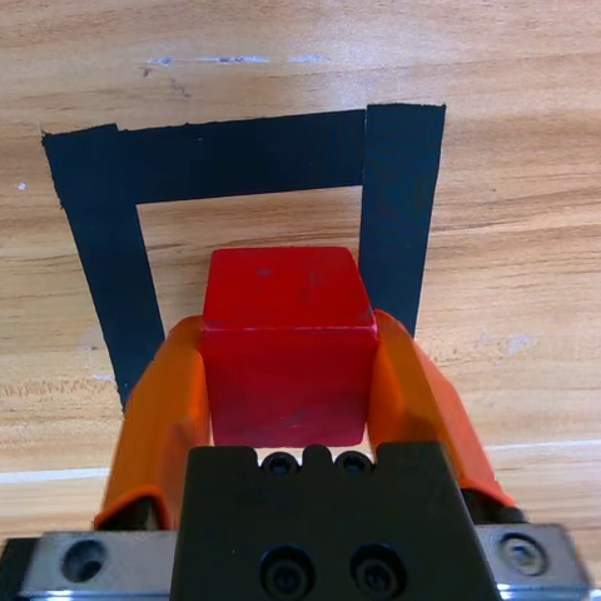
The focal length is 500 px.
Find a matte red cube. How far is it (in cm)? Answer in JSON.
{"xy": [288, 337], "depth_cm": 10.9}
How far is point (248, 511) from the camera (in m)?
0.069
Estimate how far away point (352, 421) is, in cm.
12.3
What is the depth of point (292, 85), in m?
0.119
